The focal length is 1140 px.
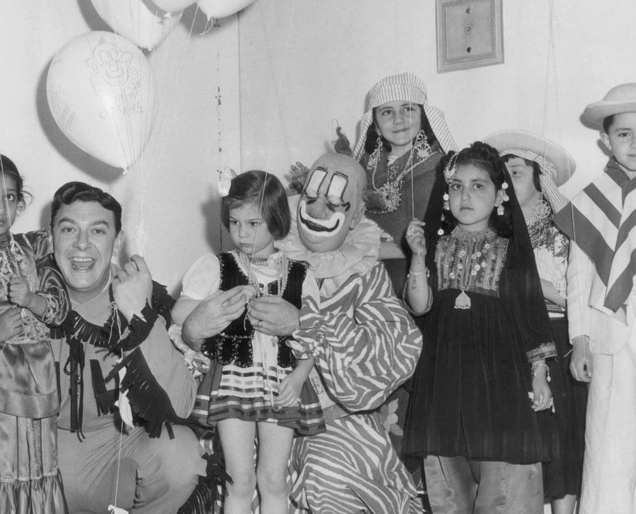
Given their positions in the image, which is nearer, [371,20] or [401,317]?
[401,317]

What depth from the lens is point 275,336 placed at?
3402mm

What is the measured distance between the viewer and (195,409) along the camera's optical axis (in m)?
3.41

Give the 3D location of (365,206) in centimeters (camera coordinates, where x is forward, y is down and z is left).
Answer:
(384, -17, -16)

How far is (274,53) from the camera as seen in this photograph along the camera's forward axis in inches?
194

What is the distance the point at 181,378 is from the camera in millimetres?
3410

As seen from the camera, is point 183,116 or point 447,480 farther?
point 183,116

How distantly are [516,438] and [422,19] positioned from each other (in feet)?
5.98

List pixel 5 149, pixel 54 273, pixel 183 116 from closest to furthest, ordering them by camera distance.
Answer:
pixel 54 273, pixel 5 149, pixel 183 116

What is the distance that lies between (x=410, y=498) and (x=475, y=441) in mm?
404

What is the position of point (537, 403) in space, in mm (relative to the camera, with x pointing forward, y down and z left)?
(3536, 449, -671)

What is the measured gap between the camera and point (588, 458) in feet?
11.7

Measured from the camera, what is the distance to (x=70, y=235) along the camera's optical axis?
3280mm

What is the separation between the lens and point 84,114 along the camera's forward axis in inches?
133

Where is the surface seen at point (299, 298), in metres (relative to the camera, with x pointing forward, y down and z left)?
(3.44, 0.13, 0.06)

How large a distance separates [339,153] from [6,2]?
1303 millimetres

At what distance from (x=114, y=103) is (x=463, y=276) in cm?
120

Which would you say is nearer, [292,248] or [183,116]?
[292,248]

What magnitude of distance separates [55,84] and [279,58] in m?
1.66

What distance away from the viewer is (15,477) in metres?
3.03

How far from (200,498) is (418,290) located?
36.5 inches

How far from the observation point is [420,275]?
357cm

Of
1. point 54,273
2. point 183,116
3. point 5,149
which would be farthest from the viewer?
point 183,116
